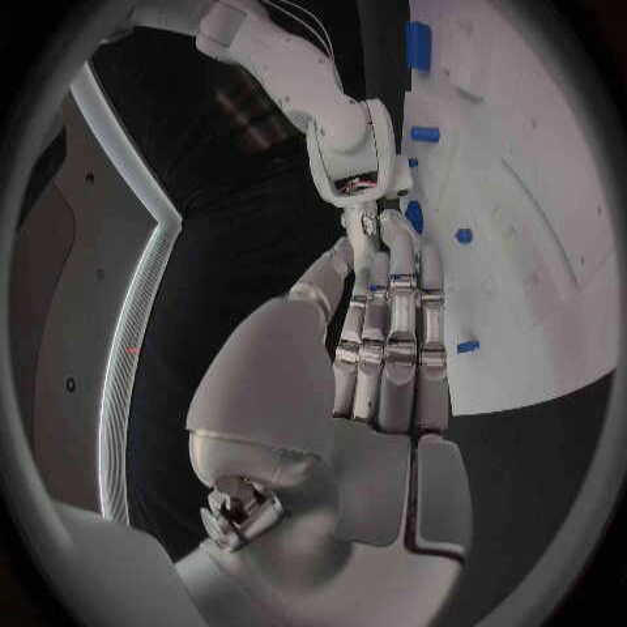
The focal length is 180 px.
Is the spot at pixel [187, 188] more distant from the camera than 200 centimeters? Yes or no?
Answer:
no
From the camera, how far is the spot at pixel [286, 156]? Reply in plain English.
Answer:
105.1 centimeters from the camera.
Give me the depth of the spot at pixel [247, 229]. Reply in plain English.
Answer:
About 101.9 centimeters from the camera.
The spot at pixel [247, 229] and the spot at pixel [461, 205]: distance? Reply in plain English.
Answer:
It's about 110.3 centimeters.
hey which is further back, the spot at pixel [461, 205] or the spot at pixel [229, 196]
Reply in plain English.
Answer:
My answer is the spot at pixel [229, 196].
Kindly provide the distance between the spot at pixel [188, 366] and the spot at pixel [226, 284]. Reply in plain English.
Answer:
I get 40.9 centimeters.
